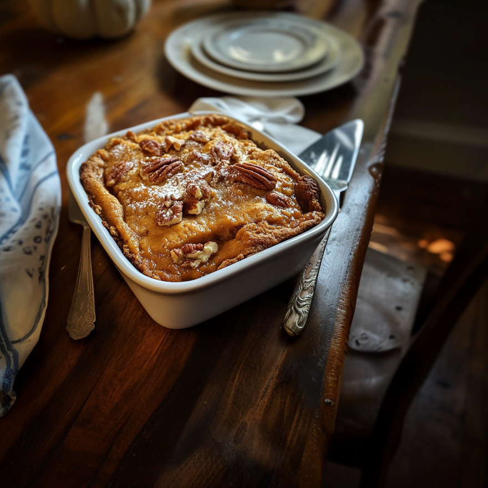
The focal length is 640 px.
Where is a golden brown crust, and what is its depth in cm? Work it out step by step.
Position in the image: (198, 196)
Endpoints: (84, 187), (319, 202)
Apparent span = sqrt((319 - 84)**2 + (202 - 187)**2) = 235 px
Physical span ~ 20.6 cm
Depth = focal length * physical span / apparent span = 640 * 20.6 / 235 = 56.1 cm
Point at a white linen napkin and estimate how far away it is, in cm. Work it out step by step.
Position in the image: (264, 117)
Endpoints: (198, 98), (321, 135)
Apparent span = sqrt((321 - 198)**2 + (135 - 98)**2) = 128 px
Physical span ~ 14.8 cm
Depth = focal length * physical span / apparent span = 640 * 14.8 / 128 = 74.0 cm
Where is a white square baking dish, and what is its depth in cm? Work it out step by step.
Position in the image: (220, 281)
Endpoints: (98, 238), (306, 258)
Apparent span = sqrt((306 - 98)**2 + (258 - 238)**2) = 209 px
Physical span ~ 16.9 cm
Depth = focal length * physical span / apparent span = 640 * 16.9 / 209 = 51.8 cm
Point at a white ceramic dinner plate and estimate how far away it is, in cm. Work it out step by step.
Position in the image: (256, 87)
Endpoints: (166, 53), (362, 66)
Apparent span = sqrt((362 - 166)**2 + (66 - 53)**2) = 196 px
Physical span ~ 25.8 cm
Depth = focal length * physical span / apparent span = 640 * 25.8 / 196 = 84.2 cm
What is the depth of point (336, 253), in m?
0.578
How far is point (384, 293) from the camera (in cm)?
86.1
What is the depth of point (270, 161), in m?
0.589
